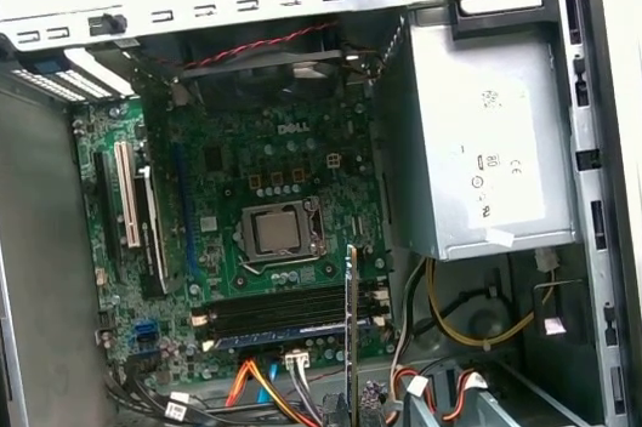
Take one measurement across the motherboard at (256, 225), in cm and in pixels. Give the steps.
Actual size ≈ 24.6 cm
Edge pixels: (91, 244), (380, 211)
Size in the image = sqrt((380 - 91)^2 + (244 - 211)^2) = 291 px
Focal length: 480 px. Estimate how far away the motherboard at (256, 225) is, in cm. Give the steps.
Distance = focal length * actual size / size in the image = 480 * 24.6 / 291 = 40.6 cm
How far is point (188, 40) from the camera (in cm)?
25.7
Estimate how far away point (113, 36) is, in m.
0.247
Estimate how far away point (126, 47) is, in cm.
26.7
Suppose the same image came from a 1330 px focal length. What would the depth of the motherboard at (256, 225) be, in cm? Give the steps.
Distance = focal length * actual size / size in the image = 1330 * 24.6 / 291 = 112.4 cm
